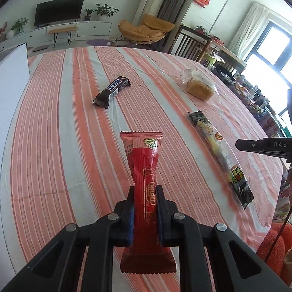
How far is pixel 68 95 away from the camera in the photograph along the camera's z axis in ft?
0.684

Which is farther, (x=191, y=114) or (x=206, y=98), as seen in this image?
(x=206, y=98)

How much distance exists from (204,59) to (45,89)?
210.4 cm

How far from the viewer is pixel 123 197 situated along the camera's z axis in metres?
0.146

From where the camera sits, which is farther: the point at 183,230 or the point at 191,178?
the point at 191,178

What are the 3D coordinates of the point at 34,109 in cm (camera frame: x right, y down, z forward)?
(-18.6, -6.4, 17.0)

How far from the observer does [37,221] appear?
0.317ft

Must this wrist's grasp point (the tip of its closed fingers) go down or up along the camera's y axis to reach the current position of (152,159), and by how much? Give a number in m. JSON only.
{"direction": "up", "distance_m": 0.030}

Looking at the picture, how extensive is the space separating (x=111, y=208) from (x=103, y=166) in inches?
2.07

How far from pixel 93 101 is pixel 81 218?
17.5 cm

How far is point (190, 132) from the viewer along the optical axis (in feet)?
0.810

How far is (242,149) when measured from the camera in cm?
20.1

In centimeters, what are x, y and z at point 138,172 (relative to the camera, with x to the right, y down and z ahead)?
(-0.7, 2.2, 11.3)

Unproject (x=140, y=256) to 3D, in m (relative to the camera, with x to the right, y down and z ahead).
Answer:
(-0.004, 0.075, 0.072)

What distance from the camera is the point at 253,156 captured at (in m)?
0.294

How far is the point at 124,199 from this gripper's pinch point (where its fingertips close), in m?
0.034

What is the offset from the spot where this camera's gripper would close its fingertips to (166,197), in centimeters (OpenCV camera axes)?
(2.7, 2.2, 3.4)

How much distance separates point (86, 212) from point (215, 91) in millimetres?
391

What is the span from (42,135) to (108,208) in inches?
5.27

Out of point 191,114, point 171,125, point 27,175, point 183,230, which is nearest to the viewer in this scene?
point 183,230

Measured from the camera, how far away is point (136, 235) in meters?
0.081

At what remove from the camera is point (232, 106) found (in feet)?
1.388

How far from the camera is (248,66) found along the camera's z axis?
202.9 cm

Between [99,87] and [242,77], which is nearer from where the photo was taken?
[99,87]

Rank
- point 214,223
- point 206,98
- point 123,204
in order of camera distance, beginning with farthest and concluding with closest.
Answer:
point 206,98
point 214,223
point 123,204

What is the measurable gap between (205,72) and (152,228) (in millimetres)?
691

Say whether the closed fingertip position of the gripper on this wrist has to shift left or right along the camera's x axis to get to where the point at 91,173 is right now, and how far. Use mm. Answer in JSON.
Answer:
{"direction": "left", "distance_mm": 63}
